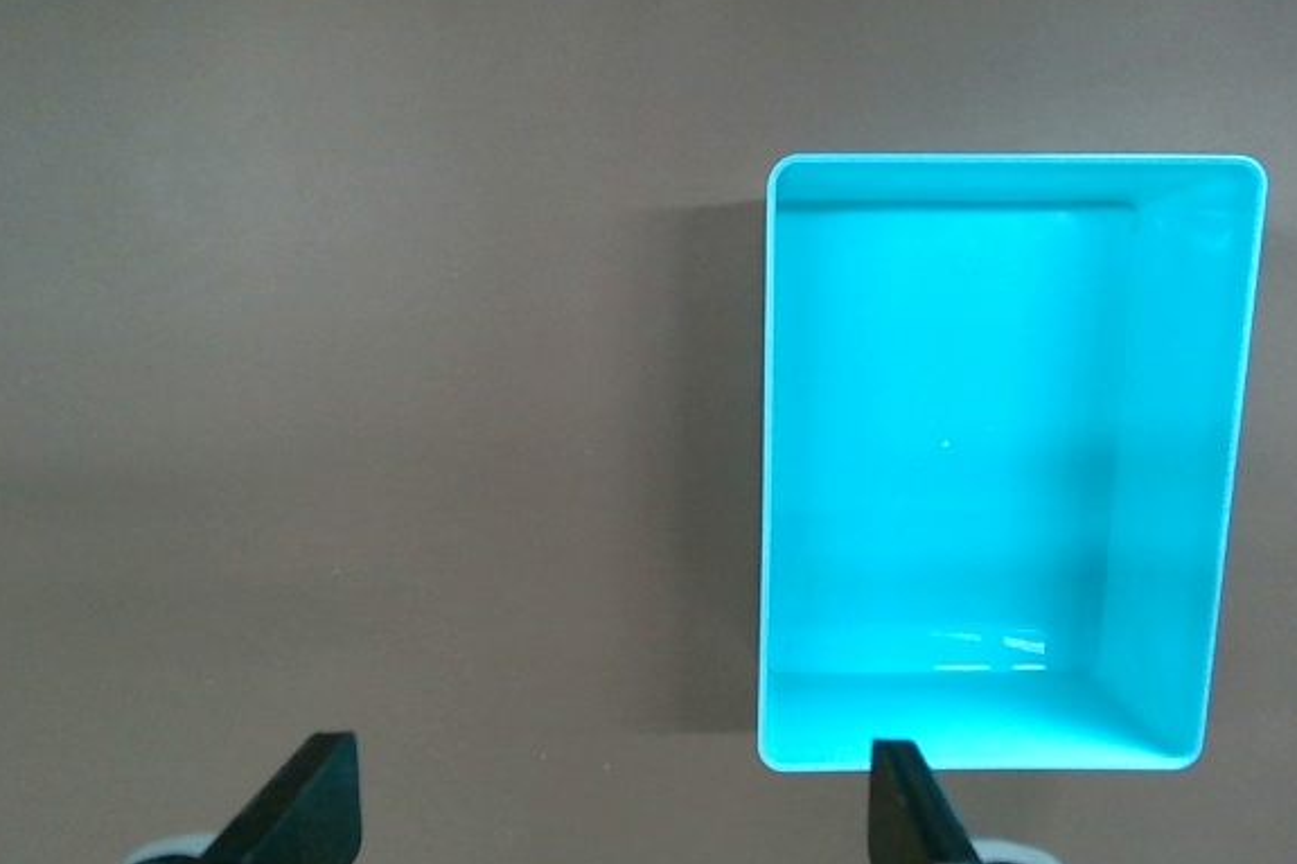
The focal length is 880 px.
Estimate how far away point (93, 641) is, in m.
0.564
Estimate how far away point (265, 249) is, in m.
0.521
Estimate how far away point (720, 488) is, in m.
0.544
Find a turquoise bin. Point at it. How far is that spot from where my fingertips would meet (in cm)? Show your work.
Where the fingertips would meet: pixel (622, 759), depth ≈ 16.4 cm
Turquoise bin: pixel (1007, 337), depth ≈ 52.5 cm
Forward = object depth - fingertip depth = 52.5 - 16.4 = 36.1 cm
Right of the fingertips ≈ 20.8 cm
Down from the fingertips ≈ -12.2 cm
Distance = √(forward² + right² + down²) = √(36.1² + 20.8² + (-12.2)²) = 43.4 cm
